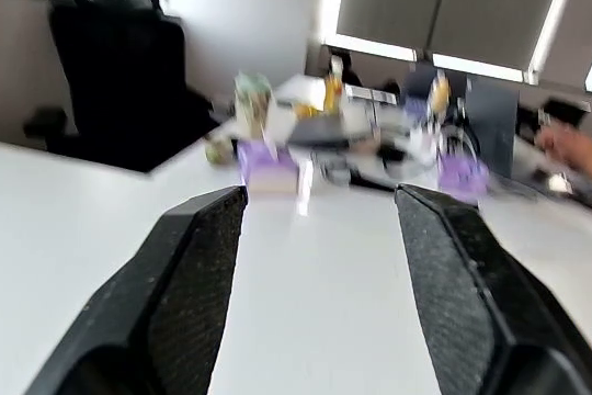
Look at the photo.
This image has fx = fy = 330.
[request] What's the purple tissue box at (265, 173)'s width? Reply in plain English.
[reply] From the image, the width of the purple tissue box at (265, 173) is estimated at 10.5cm.
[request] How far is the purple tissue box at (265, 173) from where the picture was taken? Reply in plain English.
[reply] The estimated depth of the purple tissue box at (265, 173) from the camera is 58.0cm.
